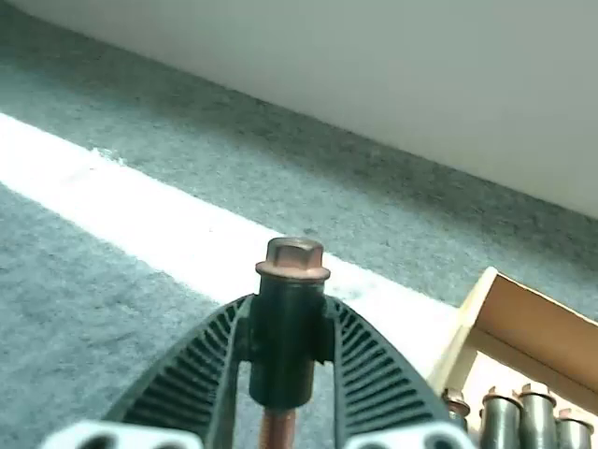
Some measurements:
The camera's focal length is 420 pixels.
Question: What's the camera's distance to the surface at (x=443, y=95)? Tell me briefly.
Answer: 408mm.

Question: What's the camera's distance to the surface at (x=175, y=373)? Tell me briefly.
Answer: 90mm.

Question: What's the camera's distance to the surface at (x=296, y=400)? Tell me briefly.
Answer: 112mm.

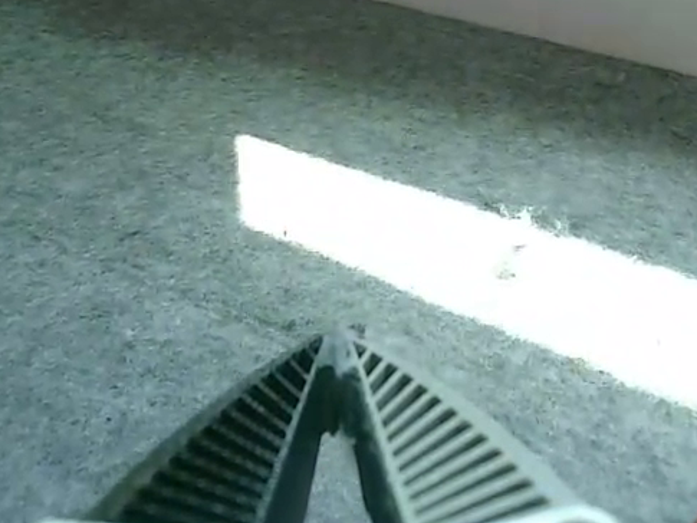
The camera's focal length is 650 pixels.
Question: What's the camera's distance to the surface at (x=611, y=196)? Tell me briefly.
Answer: 317mm.

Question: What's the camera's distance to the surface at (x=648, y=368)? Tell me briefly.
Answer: 245mm.

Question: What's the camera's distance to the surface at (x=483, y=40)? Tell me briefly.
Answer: 430mm.

